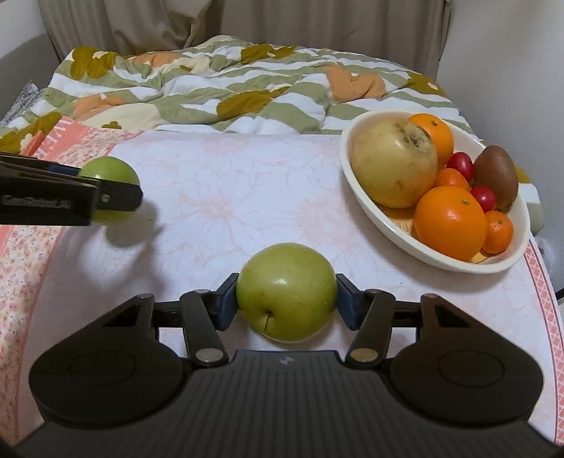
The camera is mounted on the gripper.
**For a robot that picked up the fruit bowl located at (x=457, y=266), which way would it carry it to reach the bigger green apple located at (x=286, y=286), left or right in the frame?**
Left

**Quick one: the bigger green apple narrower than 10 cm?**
Yes

